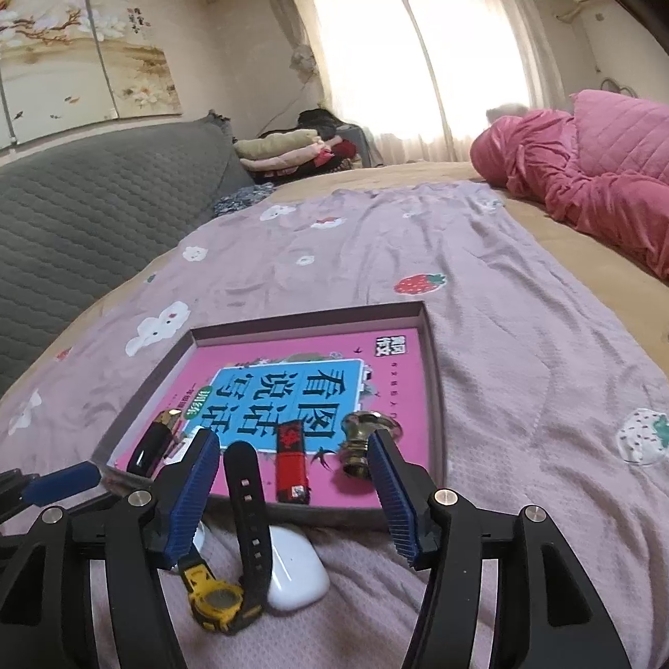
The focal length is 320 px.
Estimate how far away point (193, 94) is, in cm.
153.7
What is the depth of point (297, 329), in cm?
36.9
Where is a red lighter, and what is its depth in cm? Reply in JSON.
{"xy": [293, 457], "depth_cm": 22.3}
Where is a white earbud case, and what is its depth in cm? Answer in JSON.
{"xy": [298, 569], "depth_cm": 15.8}
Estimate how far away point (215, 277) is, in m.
0.63
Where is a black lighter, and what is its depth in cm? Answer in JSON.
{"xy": [155, 442], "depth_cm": 26.6}
